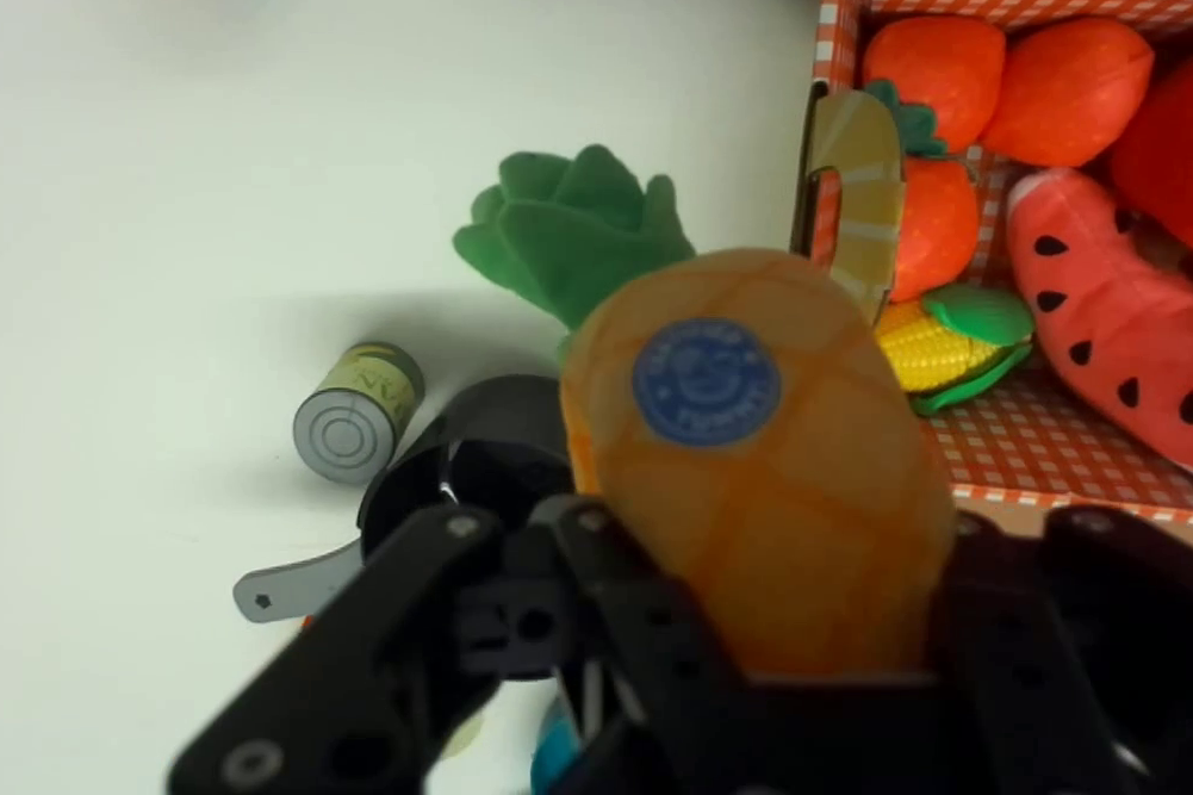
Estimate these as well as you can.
between the orange toy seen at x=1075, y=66 and the round blue sticker, the smaller one irl is the round blue sticker.
direction to move the round blue sticker to reach the orange toy, left or right: right
The way the round blue sticker must go, vertically in the frame, to land at the orange toy is up.
Pushing the orange toy to the round blue sticker moves it, in depth from the camera, closer
